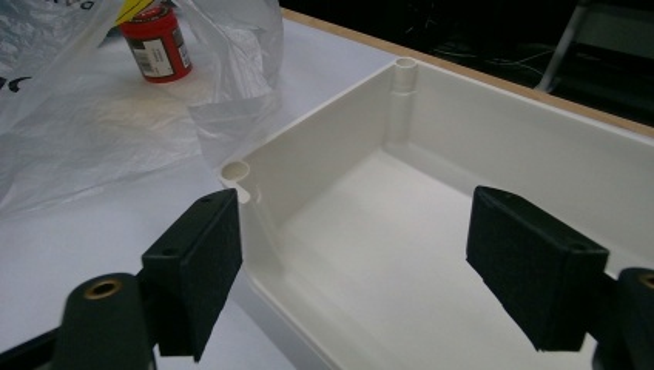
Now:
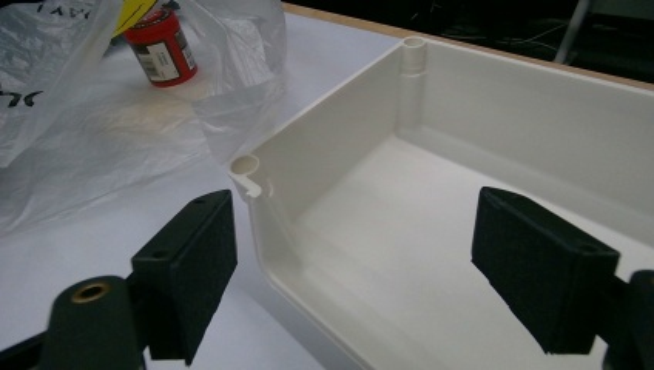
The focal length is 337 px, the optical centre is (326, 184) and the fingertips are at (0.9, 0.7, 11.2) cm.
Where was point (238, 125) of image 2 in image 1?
[232, 133]
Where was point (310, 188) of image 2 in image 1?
[297, 196]
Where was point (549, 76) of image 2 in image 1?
[530, 107]
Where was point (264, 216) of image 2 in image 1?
[251, 221]
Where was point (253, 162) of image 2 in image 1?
[244, 169]
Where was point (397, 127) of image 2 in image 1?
[384, 141]
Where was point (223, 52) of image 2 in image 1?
[224, 61]
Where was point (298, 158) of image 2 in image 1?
[287, 166]
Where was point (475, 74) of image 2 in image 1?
[461, 98]
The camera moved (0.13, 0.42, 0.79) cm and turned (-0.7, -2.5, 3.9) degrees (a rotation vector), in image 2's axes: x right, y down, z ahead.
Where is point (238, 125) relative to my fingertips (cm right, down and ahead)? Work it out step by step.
Match in image 1: (232, 133)
Lens distortion: small
Without the rotation = (232, 133) rotated by (0.7, 2.5, -3.9) degrees = (244, 135)
Shift in y = 135 - 125 = 10 px
Pixels from centre = 135 - 184 = -49 px
Depth = (focal length * move down - pixels from centre * move ahead) / shift = (337 * 0.42 - (-49) * 0.79) / 10 = (141.54 - (-38.71)) / 10 = 180.25 / 10 = 18.0 cm
Right of the camera = (x - centre x) * depth / focal length = (238 - 326) * 18.0 / 337 = -4.7 cm
Down from the camera = (y - centre y) * depth / focal length = (125 - 184) * 18.0 / 337 = -3.2 cm
Offset = (right, down, depth) - fingertips = (-4.7, -3.2, 18.0) - (0.9, 0.7, 11.2) = (-5.6, -3.9, 6.8) cm
If I closed now, would that point be between the fingertips? no
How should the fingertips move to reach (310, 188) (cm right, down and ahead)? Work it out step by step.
Match in image 1: (297, 196)
Lens distortion: small
Without the rotation = (297, 196) rotated by (0.7, 2.5, -3.9) degrees = (313, 193)
Shift in y = 193 - 188 = 5 px, too small to triangulate
Estimated depth ≈ 25.5 cm
Right of the camera = (x - centre x) * depth / focal length = (310 - 326) * 25.5 / 337 = -1.2 cm
Down from the camera = (y - centre y) * depth / focal length = (188 - 184) * 25.5 / 337 = 0.3 cm
Offset = (right, down, depth) - fingertips = (-1.2, 0.3, 25.5) - (0.9, 0.7, 11.2) = (-2.1, -0.4, 14.3) cm
If I closed now, would that point be between the fingertips? no
